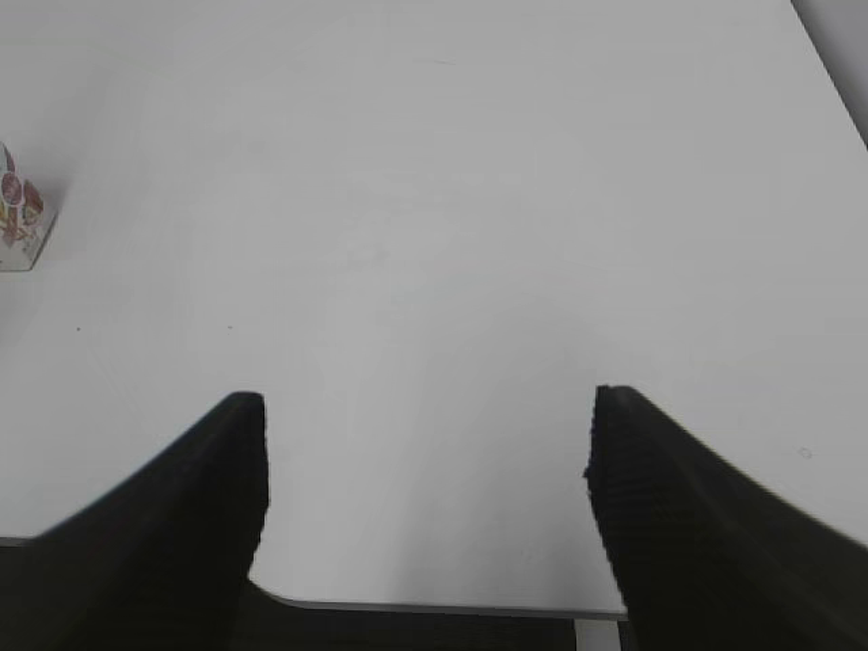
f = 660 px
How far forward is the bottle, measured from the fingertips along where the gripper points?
The approach-axis offset between the TCP and the bottle is 11.5 in.
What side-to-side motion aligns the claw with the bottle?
For the fingers to line up with the bottle, the hand should shift 9.5 in left.
